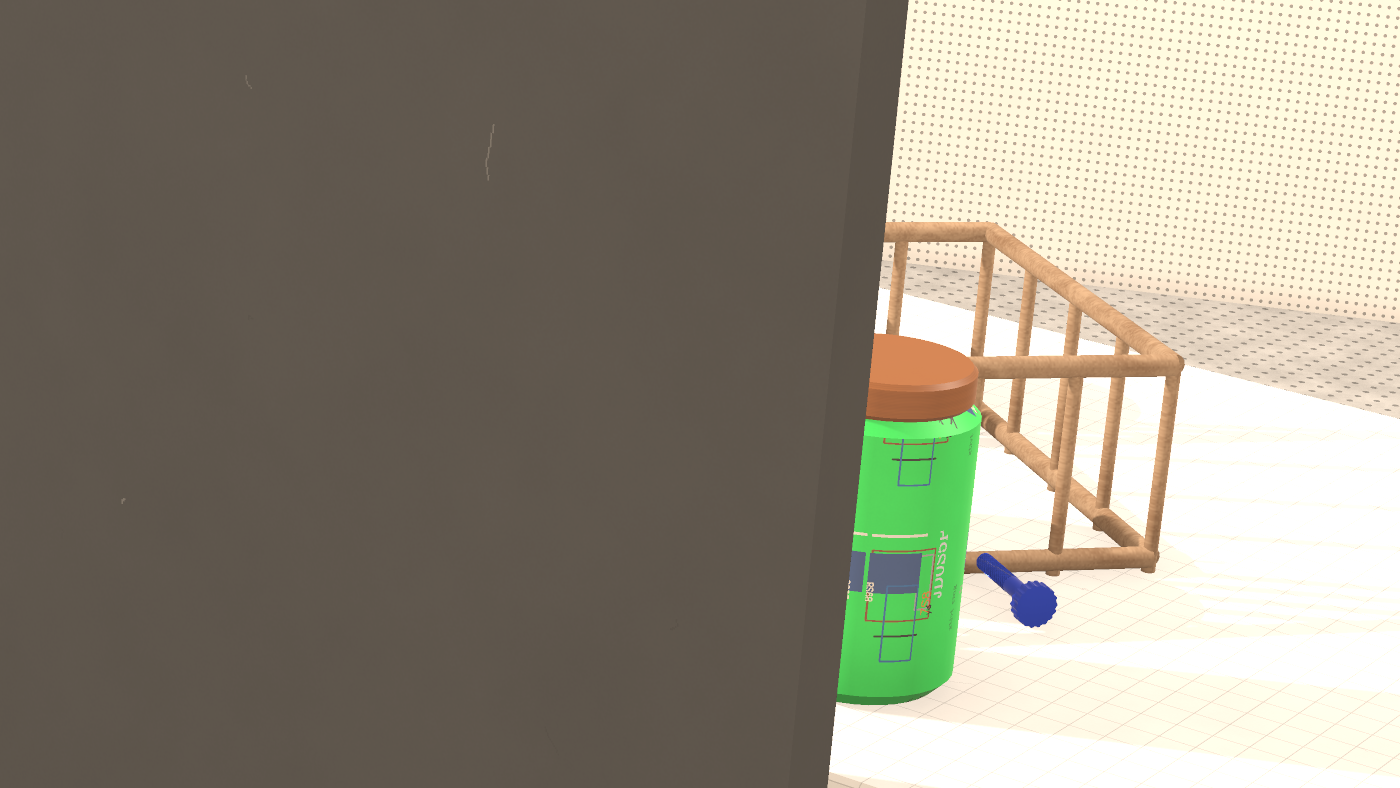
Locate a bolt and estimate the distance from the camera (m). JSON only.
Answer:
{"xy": [1025, 597], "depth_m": 1.500}

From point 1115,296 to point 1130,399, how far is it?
328.5 cm

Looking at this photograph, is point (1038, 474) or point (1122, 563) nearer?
point (1122, 563)

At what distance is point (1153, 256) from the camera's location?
511.3 centimetres

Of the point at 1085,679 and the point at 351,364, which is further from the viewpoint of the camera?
the point at 1085,679

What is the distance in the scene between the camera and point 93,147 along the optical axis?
96.4 centimetres

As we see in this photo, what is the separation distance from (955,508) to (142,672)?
0.474 meters

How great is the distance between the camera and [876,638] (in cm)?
139.4

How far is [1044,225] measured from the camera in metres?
5.124

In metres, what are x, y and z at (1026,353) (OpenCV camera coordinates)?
(0.156, -0.019, 1.714)

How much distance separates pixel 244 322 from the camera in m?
0.947

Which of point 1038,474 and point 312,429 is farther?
point 1038,474

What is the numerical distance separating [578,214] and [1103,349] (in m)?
1.064

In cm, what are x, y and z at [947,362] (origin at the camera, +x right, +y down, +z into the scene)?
(9.7, -1.2, 140.2)

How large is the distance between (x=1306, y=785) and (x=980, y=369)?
250mm

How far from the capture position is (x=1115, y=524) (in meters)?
1.611

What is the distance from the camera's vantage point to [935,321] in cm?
193.9

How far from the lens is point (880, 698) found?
1404 millimetres
